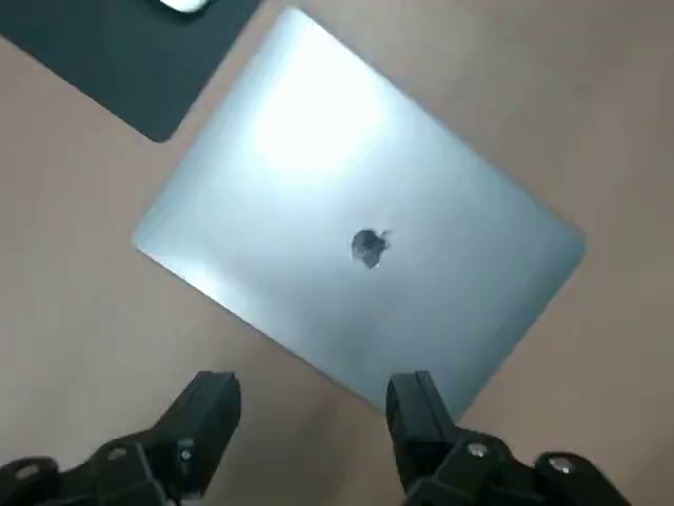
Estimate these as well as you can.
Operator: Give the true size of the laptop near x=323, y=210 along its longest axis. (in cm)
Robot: about 30.7 centimeters
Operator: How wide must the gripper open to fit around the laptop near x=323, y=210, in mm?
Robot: about 217 millimeters
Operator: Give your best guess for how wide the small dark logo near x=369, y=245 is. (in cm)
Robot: about 2.6 centimeters
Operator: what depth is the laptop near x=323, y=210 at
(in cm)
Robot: about 32.0 centimeters
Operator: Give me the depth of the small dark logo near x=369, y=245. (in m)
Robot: about 0.326 meters
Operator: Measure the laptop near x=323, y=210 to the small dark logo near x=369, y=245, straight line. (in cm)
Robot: about 4.5 centimeters
